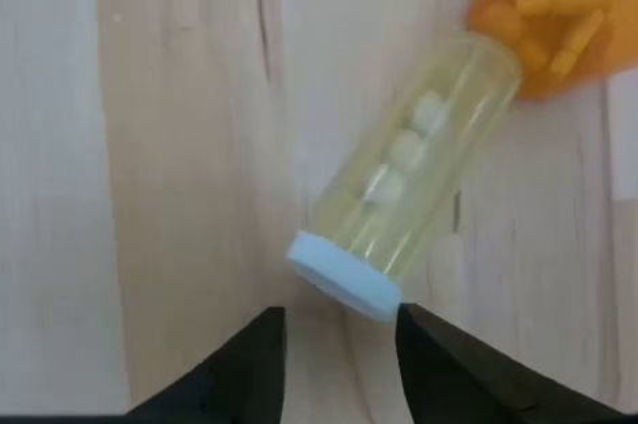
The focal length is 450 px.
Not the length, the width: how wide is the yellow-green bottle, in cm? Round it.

3

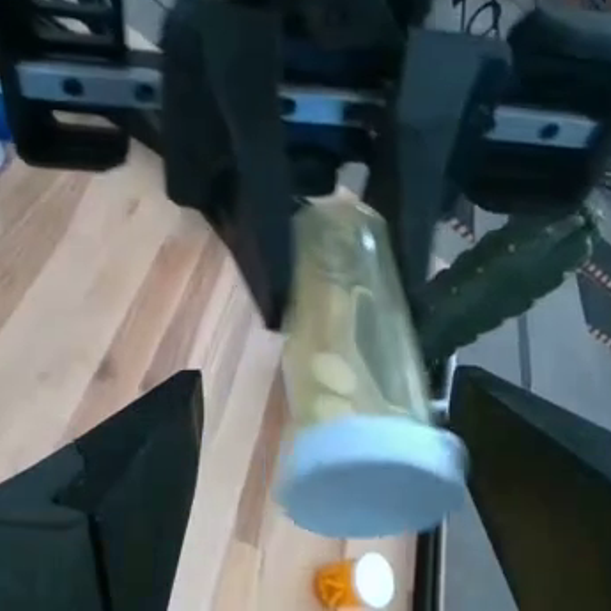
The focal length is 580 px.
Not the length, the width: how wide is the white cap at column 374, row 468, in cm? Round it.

3

